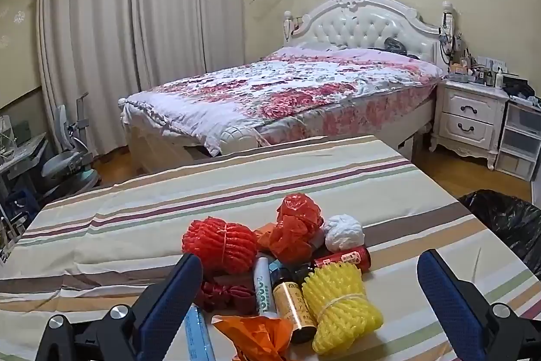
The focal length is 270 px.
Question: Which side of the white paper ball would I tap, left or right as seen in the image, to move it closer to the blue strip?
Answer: right

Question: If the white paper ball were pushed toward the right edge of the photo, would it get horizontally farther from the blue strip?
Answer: yes

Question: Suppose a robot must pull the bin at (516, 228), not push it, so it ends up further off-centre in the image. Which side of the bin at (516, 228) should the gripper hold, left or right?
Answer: right

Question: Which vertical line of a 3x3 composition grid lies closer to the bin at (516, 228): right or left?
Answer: right

